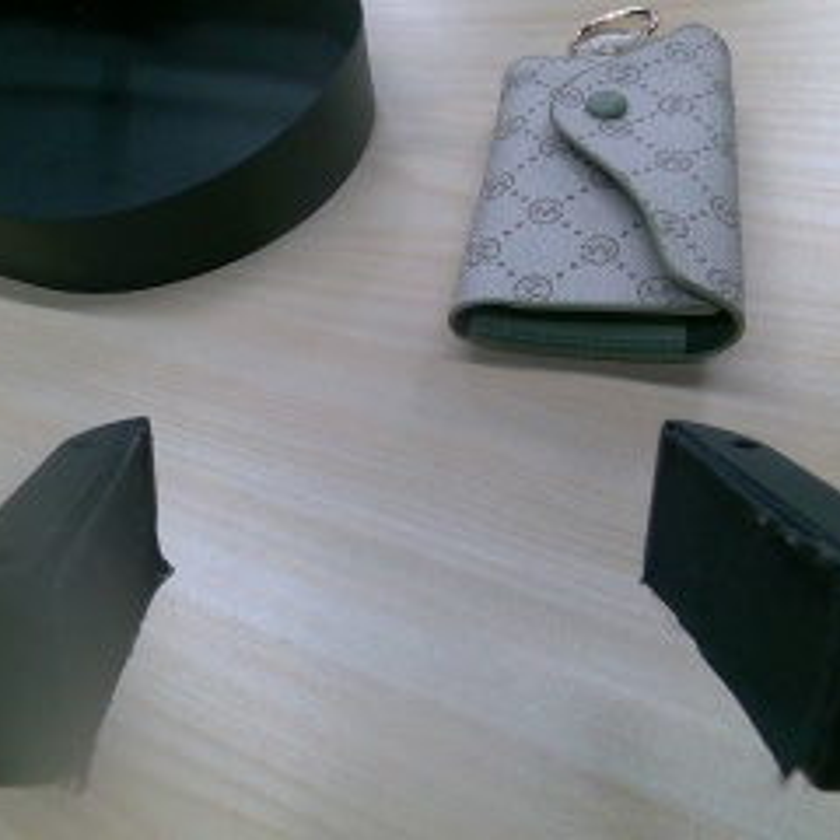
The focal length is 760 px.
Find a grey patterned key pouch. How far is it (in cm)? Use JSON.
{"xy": [600, 274], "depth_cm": 17.4}
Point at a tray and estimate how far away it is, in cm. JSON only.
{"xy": [82, 148], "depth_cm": 27.9}
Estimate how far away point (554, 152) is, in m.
0.197
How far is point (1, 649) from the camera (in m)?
0.065
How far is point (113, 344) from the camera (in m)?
0.219
